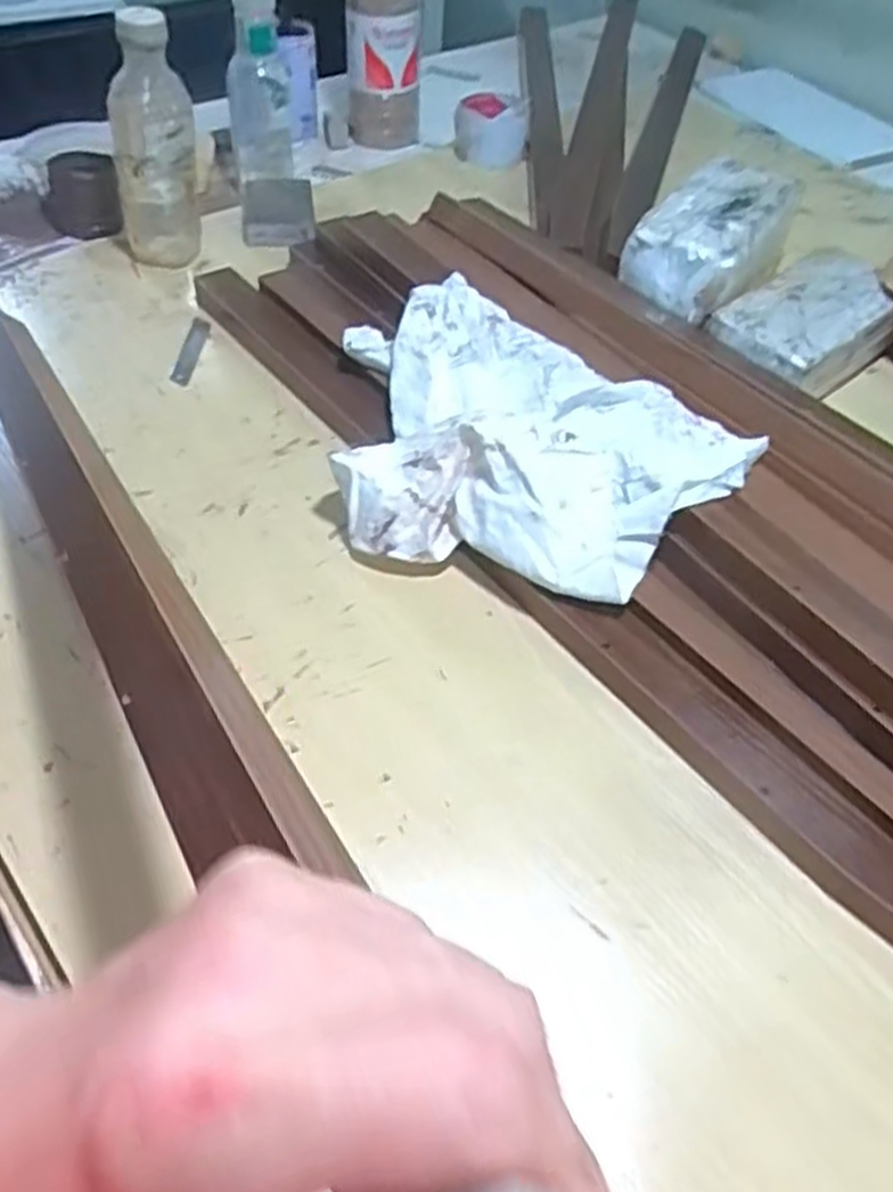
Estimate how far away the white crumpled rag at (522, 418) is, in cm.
66.7
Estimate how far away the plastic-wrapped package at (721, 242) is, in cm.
85.3
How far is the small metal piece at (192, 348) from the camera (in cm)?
79.7
